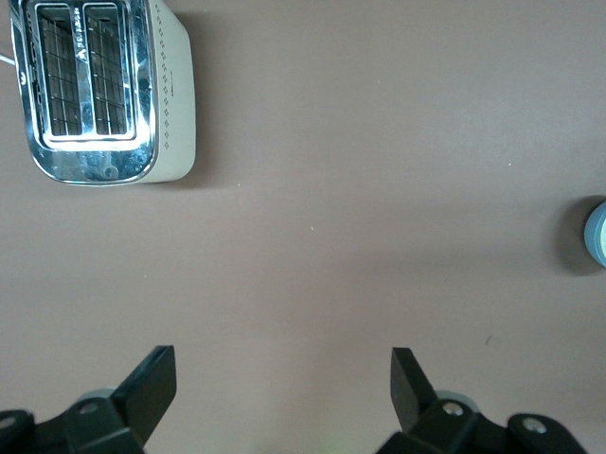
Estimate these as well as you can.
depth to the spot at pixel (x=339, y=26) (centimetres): 57
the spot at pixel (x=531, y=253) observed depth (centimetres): 62
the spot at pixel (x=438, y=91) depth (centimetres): 58
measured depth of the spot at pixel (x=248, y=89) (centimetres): 58
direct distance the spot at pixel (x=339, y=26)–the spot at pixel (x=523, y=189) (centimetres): 40
